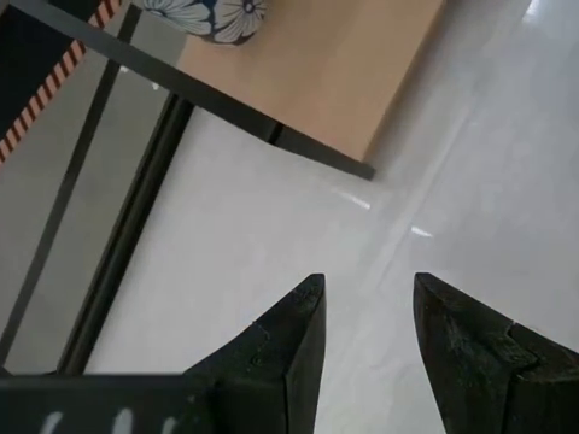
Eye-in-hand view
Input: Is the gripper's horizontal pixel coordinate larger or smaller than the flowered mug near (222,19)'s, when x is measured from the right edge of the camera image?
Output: Smaller
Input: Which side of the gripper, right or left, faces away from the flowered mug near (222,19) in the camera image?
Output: Right
